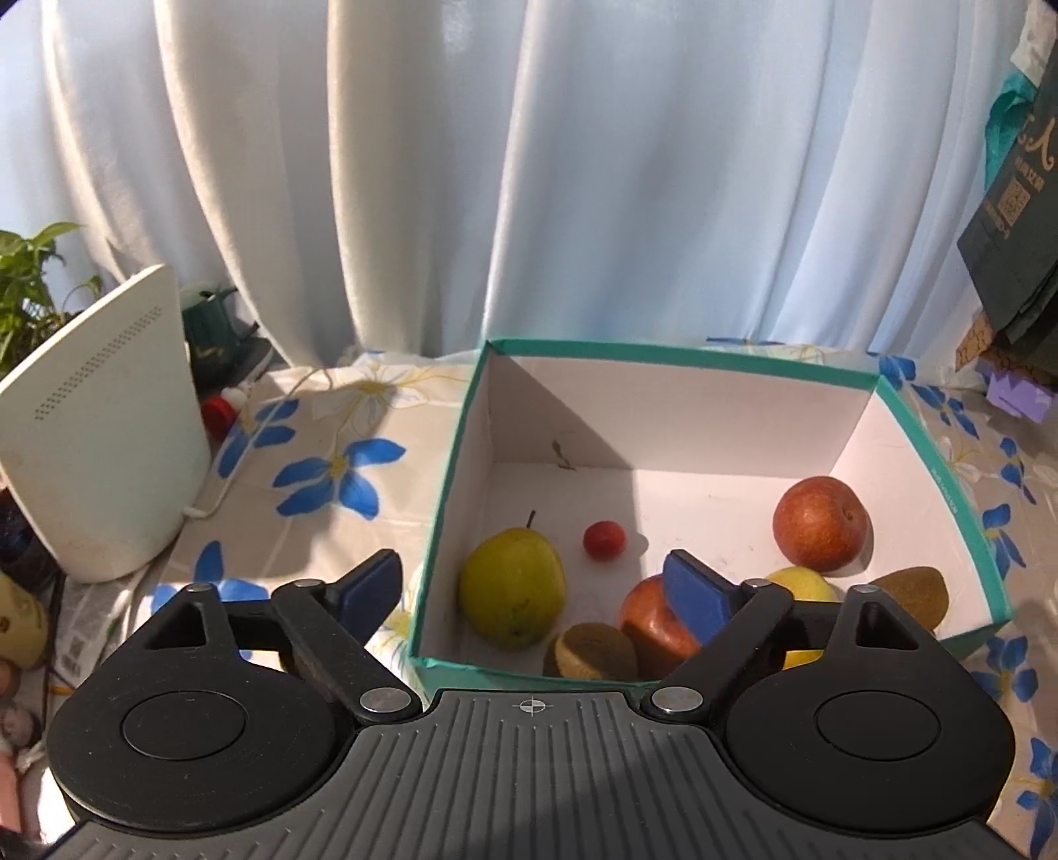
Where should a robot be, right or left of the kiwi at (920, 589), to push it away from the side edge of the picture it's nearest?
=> Right
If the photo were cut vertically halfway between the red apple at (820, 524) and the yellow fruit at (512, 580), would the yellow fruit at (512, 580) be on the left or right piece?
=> Left
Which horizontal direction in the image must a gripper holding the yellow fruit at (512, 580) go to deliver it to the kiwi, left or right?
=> Right
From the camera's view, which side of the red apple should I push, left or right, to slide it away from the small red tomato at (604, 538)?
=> Left
